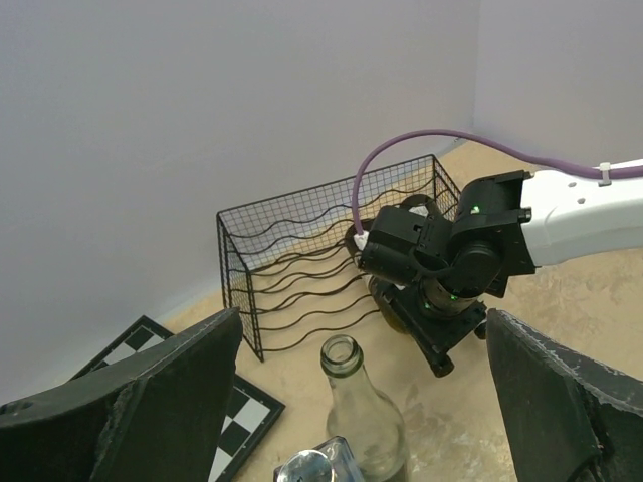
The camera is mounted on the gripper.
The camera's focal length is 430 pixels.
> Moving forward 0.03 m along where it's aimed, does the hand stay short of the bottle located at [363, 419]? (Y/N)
Y
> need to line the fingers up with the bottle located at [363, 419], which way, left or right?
left
